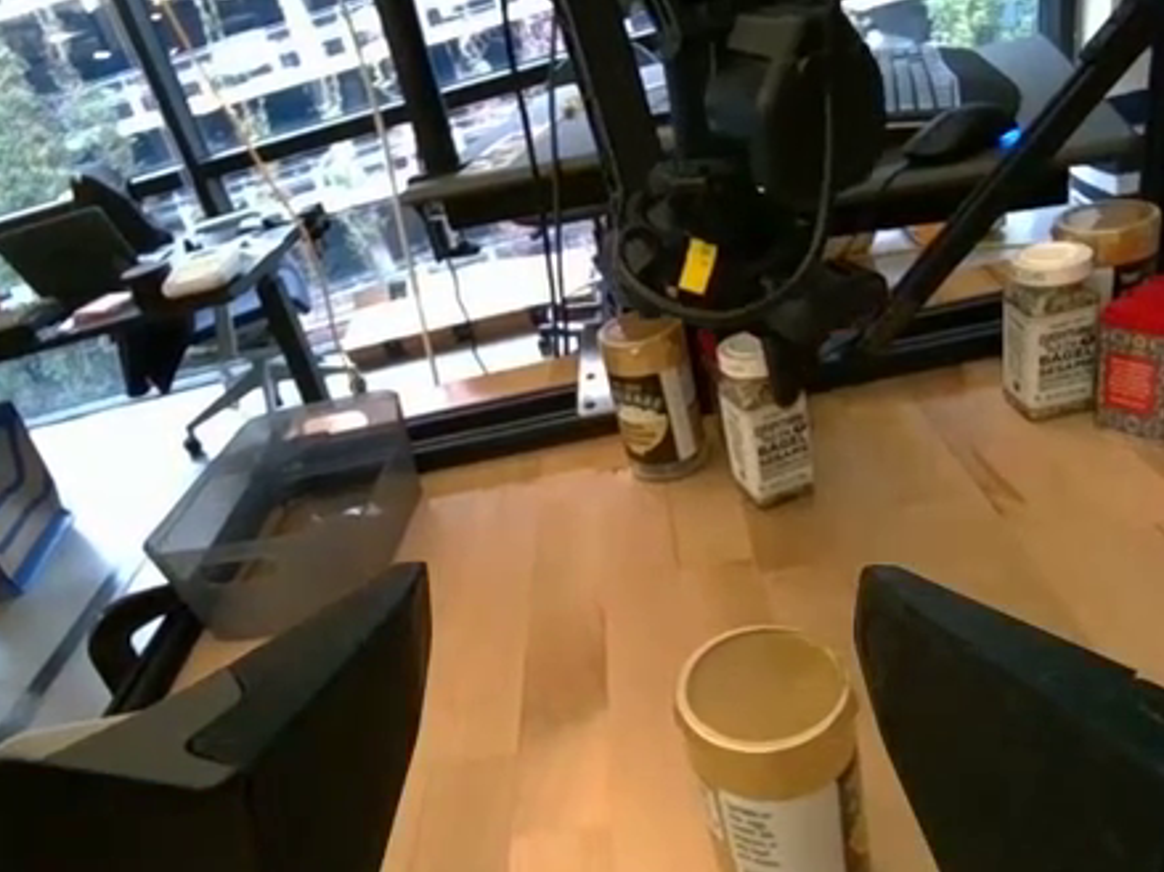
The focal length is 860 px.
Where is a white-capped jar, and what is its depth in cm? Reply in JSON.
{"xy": [1048, 295], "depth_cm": 52.4}
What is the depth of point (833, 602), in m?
0.469
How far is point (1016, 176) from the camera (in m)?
0.579
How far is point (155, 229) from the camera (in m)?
2.355
